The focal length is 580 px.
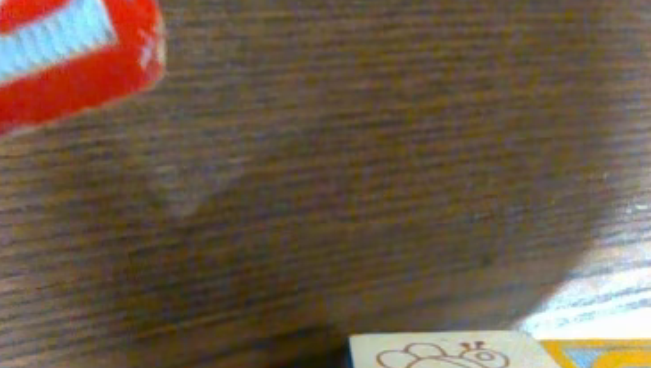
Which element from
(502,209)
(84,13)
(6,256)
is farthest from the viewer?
(502,209)

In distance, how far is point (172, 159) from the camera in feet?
0.258

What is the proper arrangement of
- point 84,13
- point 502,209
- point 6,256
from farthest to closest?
1. point 502,209
2. point 6,256
3. point 84,13

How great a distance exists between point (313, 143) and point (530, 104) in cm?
4.3

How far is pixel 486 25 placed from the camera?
96 mm

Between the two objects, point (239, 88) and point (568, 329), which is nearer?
point (239, 88)

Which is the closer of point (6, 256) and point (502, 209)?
point (6, 256)

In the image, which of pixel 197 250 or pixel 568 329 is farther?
pixel 568 329

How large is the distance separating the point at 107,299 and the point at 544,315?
0.287 feet

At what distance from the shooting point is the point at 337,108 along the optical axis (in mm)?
88

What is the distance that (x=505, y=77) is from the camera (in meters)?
0.101

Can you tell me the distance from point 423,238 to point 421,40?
3.3 centimetres

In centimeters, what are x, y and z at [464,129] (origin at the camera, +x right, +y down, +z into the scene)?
(2.3, -0.9, 10.0)

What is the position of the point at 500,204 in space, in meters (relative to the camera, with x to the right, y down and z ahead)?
(0.032, 0.004, 0.108)

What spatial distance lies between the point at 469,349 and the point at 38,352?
64 mm

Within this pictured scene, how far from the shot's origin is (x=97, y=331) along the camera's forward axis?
8.0cm

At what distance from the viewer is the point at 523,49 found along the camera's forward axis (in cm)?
10.1

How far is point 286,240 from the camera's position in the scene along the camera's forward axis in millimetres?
90

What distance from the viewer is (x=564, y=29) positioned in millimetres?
104

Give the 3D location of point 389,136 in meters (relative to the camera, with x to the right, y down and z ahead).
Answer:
(0.010, -0.007, 0.093)

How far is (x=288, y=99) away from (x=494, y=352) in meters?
0.050

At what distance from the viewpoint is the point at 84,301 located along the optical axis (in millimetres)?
78
